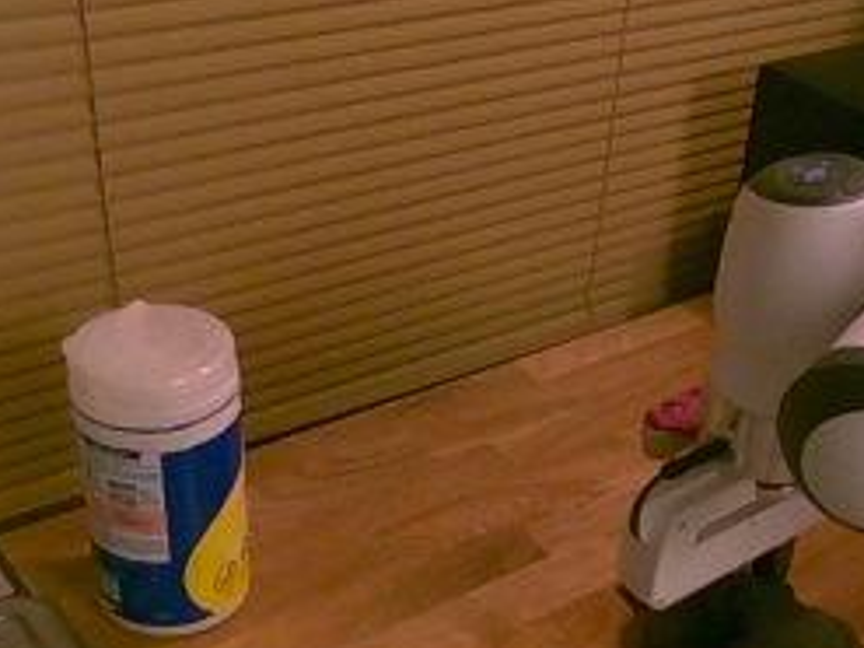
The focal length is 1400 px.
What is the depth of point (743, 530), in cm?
83.3
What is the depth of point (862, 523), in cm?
66.6
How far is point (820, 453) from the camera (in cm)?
65.6
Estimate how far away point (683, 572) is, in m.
0.817
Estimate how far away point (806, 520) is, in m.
0.872
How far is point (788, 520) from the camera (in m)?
0.859
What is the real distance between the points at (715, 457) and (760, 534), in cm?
7.7
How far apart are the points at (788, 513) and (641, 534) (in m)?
0.105
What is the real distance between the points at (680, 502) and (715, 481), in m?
0.027
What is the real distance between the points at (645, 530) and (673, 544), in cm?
1.8
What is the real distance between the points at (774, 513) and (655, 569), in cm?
9.0
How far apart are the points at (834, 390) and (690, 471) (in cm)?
15.7
